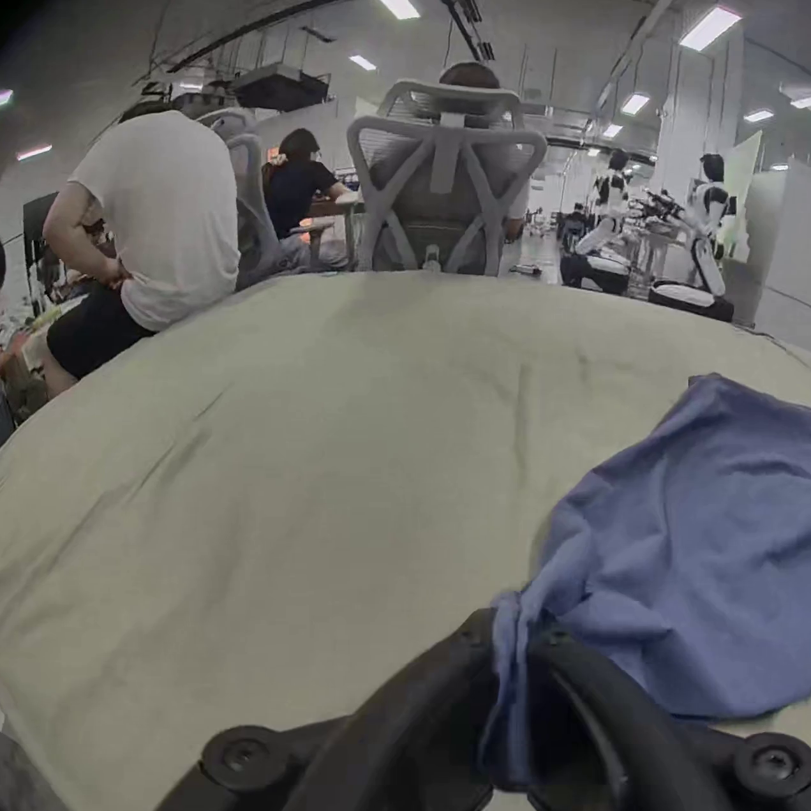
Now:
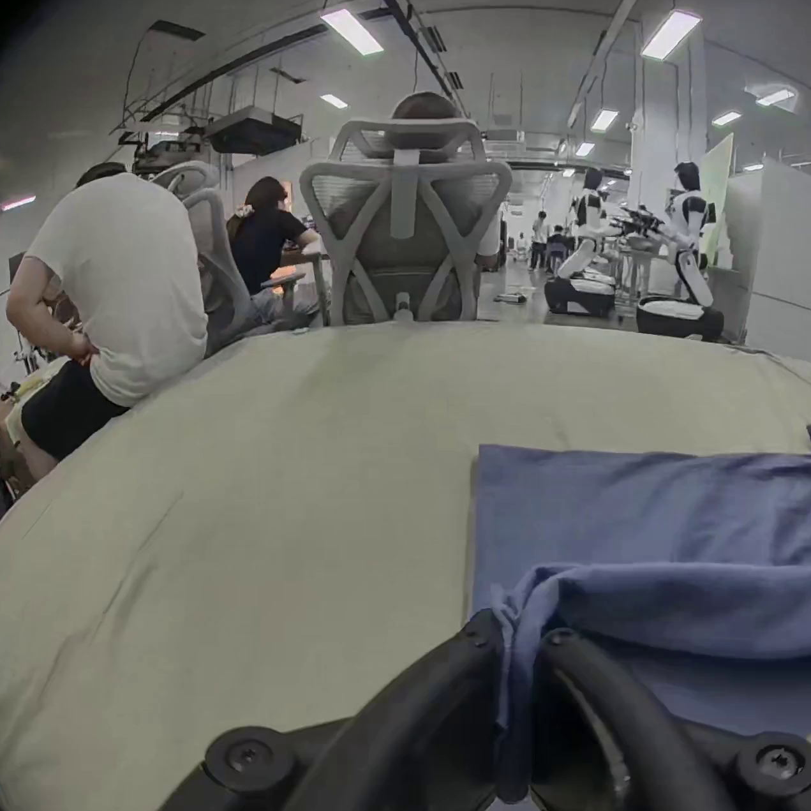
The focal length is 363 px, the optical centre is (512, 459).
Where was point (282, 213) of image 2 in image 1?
[315, 164]
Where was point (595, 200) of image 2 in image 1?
[619, 181]
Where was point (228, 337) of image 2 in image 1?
[255, 276]
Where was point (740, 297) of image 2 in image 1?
[752, 291]
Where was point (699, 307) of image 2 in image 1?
[710, 295]
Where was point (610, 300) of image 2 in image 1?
[625, 280]
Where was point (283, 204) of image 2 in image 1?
[315, 156]
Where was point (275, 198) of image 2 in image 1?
[308, 150]
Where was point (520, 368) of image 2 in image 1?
[544, 316]
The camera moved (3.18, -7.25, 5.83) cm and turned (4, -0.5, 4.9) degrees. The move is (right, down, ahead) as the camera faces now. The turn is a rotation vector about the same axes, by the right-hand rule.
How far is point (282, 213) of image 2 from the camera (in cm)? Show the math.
Same point in image 1: (315, 164)
Lens distortion: too large to triangulate
Depth by eye ≈ 114.0 cm
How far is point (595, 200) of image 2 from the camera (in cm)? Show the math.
Same point in image 1: (619, 181)
Lens distortion: too large to triangulate
Depth by eye ≈ 277.9 cm
